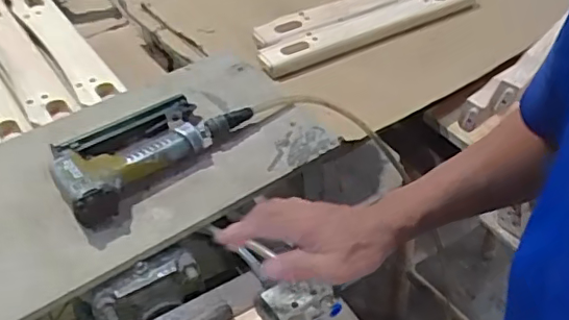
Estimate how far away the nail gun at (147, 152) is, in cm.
70.9
